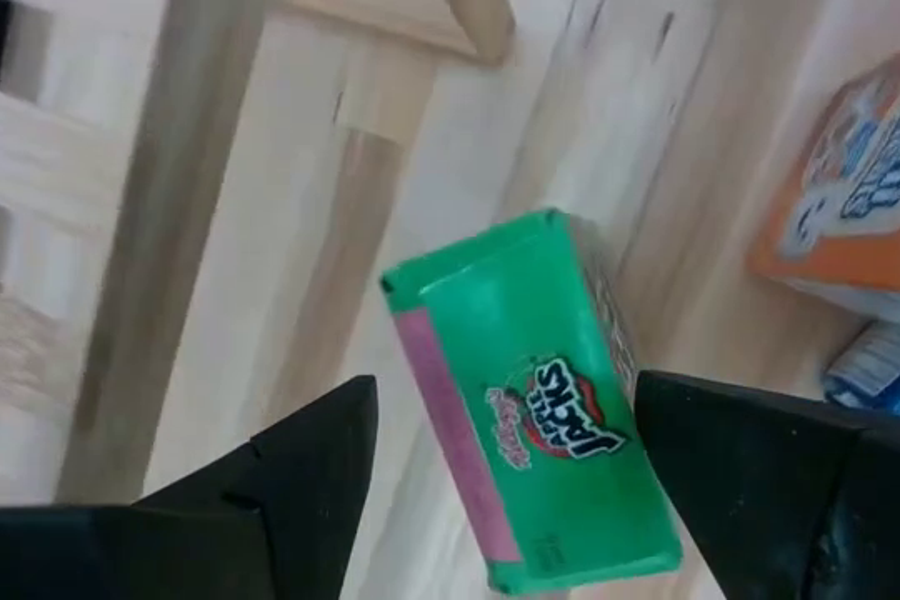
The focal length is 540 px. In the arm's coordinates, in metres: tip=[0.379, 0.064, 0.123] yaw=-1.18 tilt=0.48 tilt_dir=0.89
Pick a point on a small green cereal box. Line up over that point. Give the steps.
Small green cereal box: at (525, 399)
Going straight down, the gripper lands at: (505, 399)
Offset right in the image ≈ 0.005 m
Offset up in the image ≈ 0.001 m
Image right, in the arm's axes = (cos(yaw), sin(yaw)) = (cos(-1.18), sin(-1.18)) = (0.381, -0.925)
Image up, in the arm's axes = (-sin(yaw), cos(yaw)) = (0.925, 0.381)
Move = offset right × image right + offset up × image up = 0.005 × (0.381, -0.925) + 0.001 × (0.925, 0.381) = (0.003, -0.004) m
Goal = tip + move = (0.379, 0.064) + (0.003, -0.004) = (0.382, 0.060) m
Distance to move = √(0.003² + (-0.004)²) = 0.005 m
Lined up before moving (within 0.02 m)? 0.005 < 0.02, so yes
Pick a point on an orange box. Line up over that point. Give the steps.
Orange box: at (884, 167)
Going straight down, the gripper lands at: (505, 399)
Offset right in the image ≈ 0.087 m
Offset up in the image ≈ 0.054 m
Image right, in the arm's axes = (cos(yaw), sin(yaw)) = (cos(-1.18), sin(-1.18)) = (0.381, -0.925)
Image up, in the arm's axes = (-sin(yaw), cos(yaw)) = (0.925, 0.381)
Move = offset right × image right + offset up × image up = 0.087 × (0.381, -0.925) + 0.054 × (0.925, 0.381) = (0.083, -0.060) m
Goal = tip + move = (0.379, 0.064) + (0.083, -0.060) = (0.462, 0.004) m
Distance to move = √(0.083² + (-0.060)²) = 0.102 m
Lined up before moving (within 0.02 m)? 0.102 ≥ 0.02, so no
